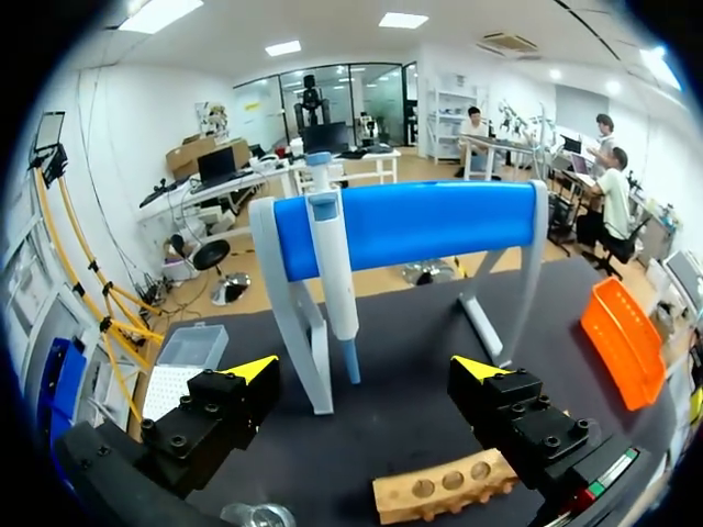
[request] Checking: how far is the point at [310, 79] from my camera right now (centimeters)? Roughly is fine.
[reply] 206 cm
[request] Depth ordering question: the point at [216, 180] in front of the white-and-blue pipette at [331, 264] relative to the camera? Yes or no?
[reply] No
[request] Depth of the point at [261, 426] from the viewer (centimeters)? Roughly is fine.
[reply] 27 cm
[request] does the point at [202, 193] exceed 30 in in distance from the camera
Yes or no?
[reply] Yes
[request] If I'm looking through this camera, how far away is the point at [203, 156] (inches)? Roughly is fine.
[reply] 55 in
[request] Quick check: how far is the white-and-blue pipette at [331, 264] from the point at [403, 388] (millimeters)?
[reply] 242 mm
